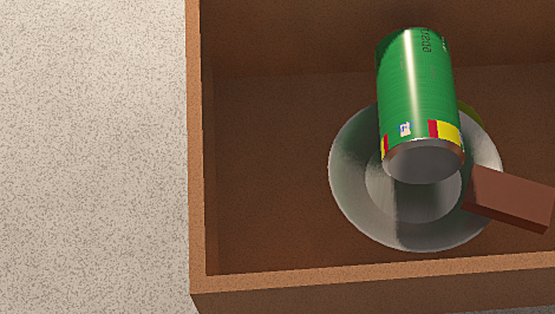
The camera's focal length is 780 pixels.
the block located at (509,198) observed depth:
24.4 inches
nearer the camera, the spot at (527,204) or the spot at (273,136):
the spot at (527,204)
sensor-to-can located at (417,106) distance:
23.8 inches
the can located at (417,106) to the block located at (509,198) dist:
4.2 inches
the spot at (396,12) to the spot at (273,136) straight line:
6.9 inches
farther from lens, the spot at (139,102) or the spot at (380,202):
the spot at (139,102)
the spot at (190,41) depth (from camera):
24.2 inches
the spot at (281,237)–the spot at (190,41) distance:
8.4 inches
